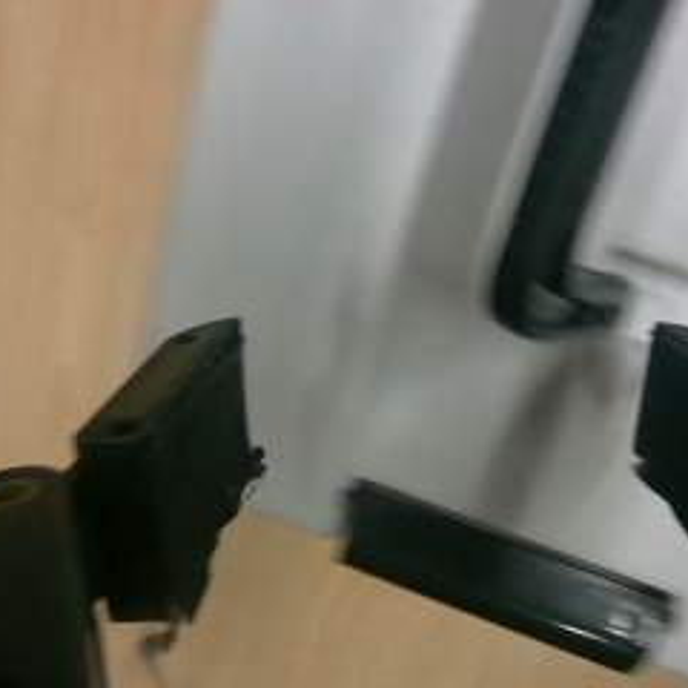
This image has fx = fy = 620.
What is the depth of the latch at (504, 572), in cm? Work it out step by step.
Actual span: about 1.7 cm
Edges: (487, 619), (517, 538)
Span in pixels = sqrt((517 - 487)^2 + (619 - 538)^2) = 86 px
Distance from the camera = focal length * actual span / span in pixels = 620 * 1.7 / 86 = 12.3 cm
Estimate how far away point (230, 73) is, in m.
0.250
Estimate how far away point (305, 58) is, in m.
0.243
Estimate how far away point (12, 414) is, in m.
0.312
